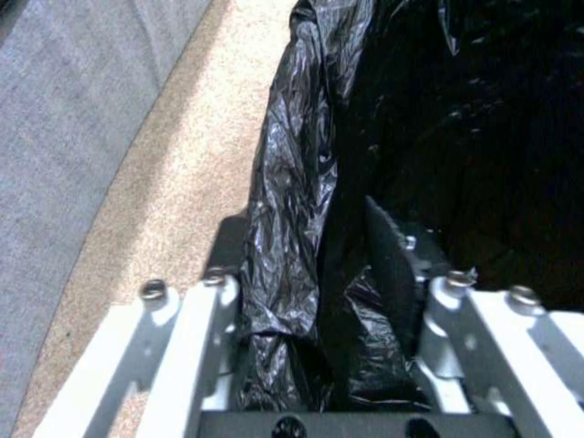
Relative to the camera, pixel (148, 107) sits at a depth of 16.0 in.
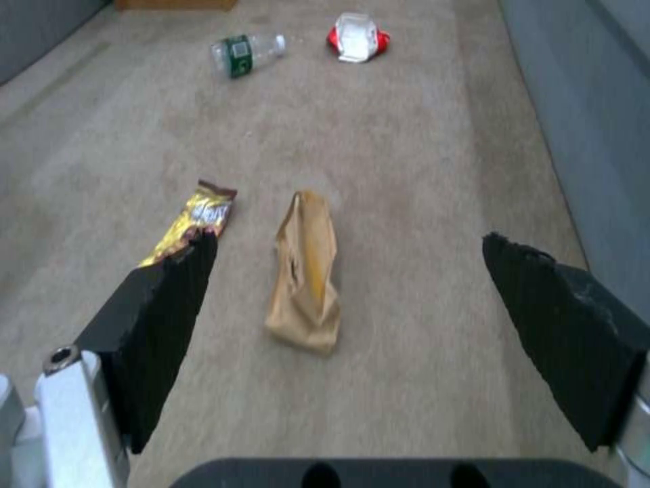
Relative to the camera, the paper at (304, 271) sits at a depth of 14.5 in.
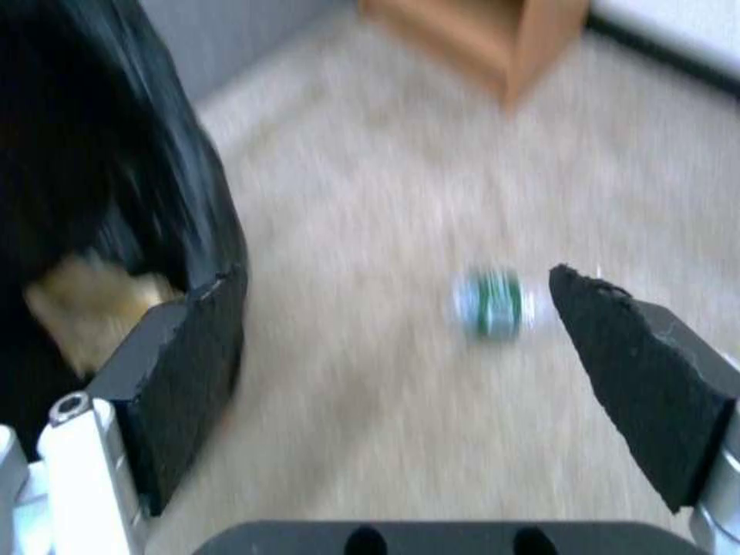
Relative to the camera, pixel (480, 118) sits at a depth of 28.1 in.
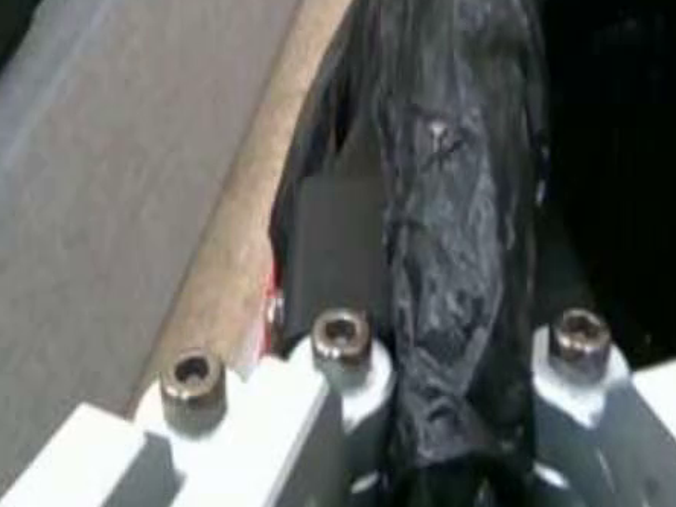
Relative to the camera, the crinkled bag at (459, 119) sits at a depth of 3.8 in.
